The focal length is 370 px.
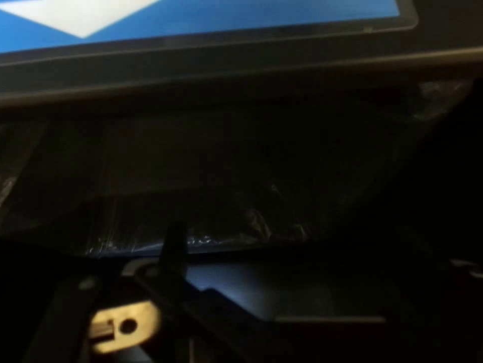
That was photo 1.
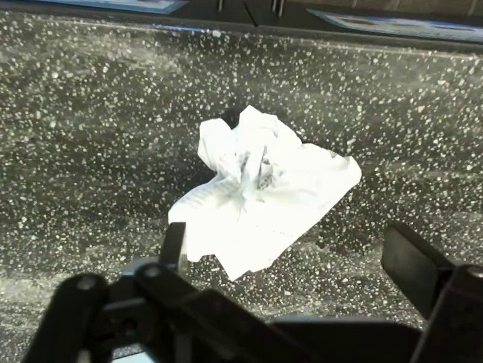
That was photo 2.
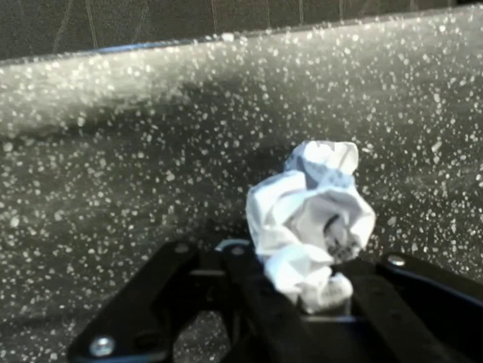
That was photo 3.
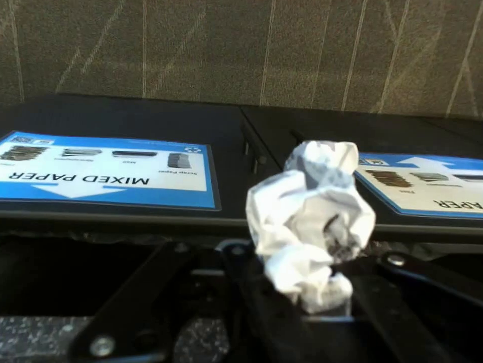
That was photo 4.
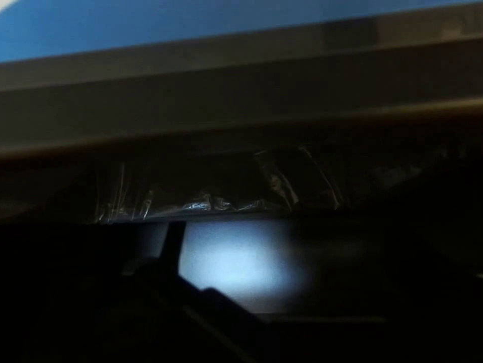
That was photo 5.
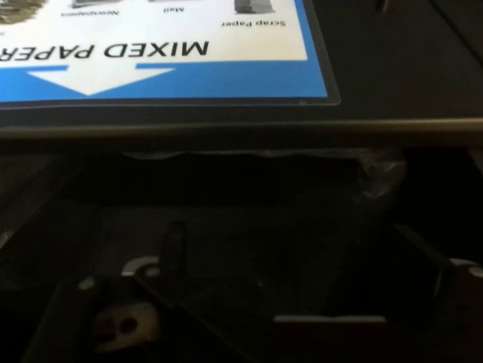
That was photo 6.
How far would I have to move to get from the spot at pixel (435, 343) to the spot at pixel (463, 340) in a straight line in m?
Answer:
0.008 metres
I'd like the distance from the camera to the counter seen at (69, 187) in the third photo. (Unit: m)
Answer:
0.153 metres
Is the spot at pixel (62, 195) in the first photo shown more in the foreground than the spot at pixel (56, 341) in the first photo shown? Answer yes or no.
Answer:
No
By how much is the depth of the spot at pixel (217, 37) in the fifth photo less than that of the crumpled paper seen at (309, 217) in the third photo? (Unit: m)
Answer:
0.036 metres
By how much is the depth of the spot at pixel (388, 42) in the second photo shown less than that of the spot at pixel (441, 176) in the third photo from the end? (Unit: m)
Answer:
0.315 metres
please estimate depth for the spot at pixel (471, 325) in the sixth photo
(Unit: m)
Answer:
0.089 metres
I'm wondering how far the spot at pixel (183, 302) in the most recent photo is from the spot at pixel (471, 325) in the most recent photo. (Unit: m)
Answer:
0.068 metres
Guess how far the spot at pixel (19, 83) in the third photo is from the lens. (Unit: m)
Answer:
0.140 metres
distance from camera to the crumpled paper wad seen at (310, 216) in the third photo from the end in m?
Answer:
0.119 metres
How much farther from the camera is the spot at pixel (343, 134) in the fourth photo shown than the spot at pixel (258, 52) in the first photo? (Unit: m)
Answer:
0.567 metres
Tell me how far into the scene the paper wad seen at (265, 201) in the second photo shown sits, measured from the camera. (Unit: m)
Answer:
0.220 metres
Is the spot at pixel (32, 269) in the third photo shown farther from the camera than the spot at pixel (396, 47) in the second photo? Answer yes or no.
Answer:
No
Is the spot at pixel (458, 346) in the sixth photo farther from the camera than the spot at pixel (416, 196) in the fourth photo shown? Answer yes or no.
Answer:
No
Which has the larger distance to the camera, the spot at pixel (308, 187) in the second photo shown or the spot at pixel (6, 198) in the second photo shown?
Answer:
The spot at pixel (6, 198) in the second photo shown
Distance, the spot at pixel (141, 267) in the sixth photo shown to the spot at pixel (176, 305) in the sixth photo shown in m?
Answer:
0.028 metres
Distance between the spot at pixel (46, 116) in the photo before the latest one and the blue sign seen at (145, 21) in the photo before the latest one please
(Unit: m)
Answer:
0.032 metres
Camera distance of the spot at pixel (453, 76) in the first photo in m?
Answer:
0.167 metres
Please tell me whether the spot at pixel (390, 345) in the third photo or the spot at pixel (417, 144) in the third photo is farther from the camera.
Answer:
The spot at pixel (417, 144) in the third photo
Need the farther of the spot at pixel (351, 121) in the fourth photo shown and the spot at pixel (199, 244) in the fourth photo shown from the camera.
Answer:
The spot at pixel (351, 121) in the fourth photo shown
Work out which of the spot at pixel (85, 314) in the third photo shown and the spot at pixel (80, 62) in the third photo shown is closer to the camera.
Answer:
The spot at pixel (80, 62) in the third photo shown
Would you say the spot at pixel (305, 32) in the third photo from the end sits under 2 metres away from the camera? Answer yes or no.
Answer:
Yes
